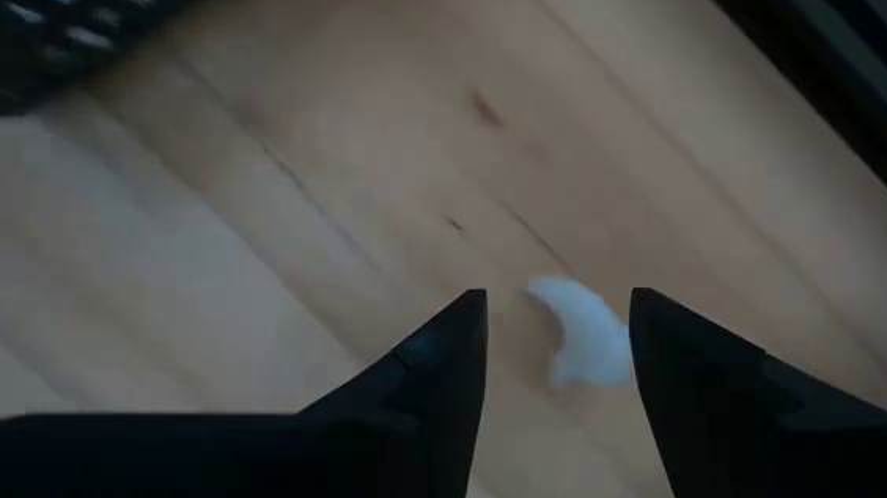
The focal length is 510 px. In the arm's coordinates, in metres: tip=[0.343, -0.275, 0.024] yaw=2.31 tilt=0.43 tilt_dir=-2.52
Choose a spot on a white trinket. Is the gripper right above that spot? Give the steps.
White trinket: at (581, 335)
Going straight down, the gripper lands at: (544, 297)
Offset right in the picture ≈ 0.010 m
Offset up in the picture ≈ -0.010 m
Picture right, in the arm's axes = (cos(yaw), sin(yaw)) = (cos(2.31), sin(2.31)) = (-0.674, 0.739)
Picture up, in the arm's axes = (-sin(yaw), cos(yaw)) = (-0.739, -0.674)
Move = offset right × picture right + offset up × picture up = 0.010 × (-0.674, 0.739) + (-0.010) × (-0.739, -0.674) = (0.001, 0.014) m
New position = tip + move = (0.343, -0.275) + (0.001, 0.014) = (0.344, -0.261) m
Distance to move = √(0.001² + 0.014²) = 0.014 m
Lined up (within 0.02 m)? 0.014 < 0.02, so yes
